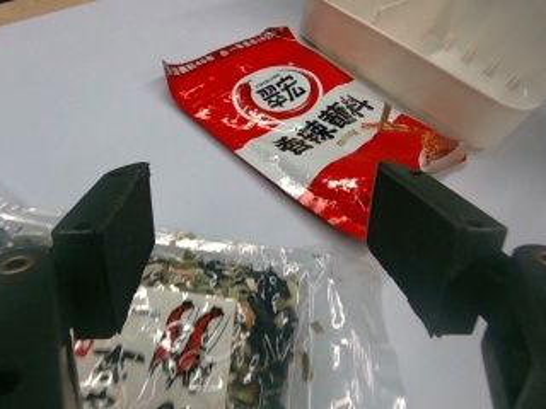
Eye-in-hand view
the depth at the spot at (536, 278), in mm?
The camera is 69 mm from the spot at (536, 278).

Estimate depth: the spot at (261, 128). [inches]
About 11.2 in from the camera.

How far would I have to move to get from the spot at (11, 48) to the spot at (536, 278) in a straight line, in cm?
They're about 37.9 cm apart.

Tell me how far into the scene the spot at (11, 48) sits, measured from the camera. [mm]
Around 294 mm.

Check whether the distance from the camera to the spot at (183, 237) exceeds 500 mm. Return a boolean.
False

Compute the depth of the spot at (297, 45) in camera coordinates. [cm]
Looks like 36.2 cm.

